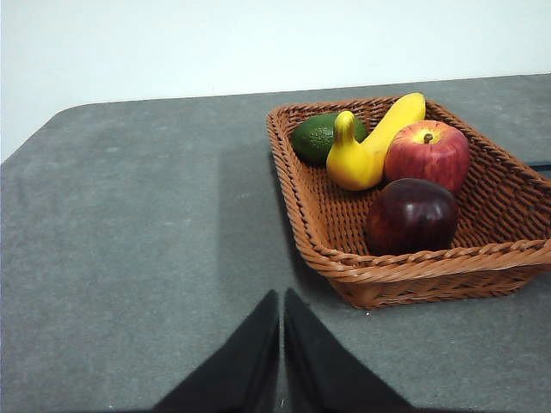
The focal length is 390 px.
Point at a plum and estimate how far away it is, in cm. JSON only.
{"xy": [413, 216], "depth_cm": 26.4}
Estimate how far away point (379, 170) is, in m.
0.362
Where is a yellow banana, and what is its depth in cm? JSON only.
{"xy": [378, 142], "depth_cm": 37.3}
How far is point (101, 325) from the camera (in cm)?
27.0
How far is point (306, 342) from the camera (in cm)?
8.8
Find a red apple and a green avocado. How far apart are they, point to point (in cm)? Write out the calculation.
Red apple: at (427, 152), depth ~ 32.1 cm
Green avocado: at (320, 135), depth ~ 41.1 cm
Offset in the image plane ~ 8.4 cm
Depth offset = 41.1 - 32.1 = 9.0 cm
Straight-line distance = sqrt(offset in the image plane**2 + depth offset**2) = sqrt(8.4**2 + 9.0**2) = 12.3 cm
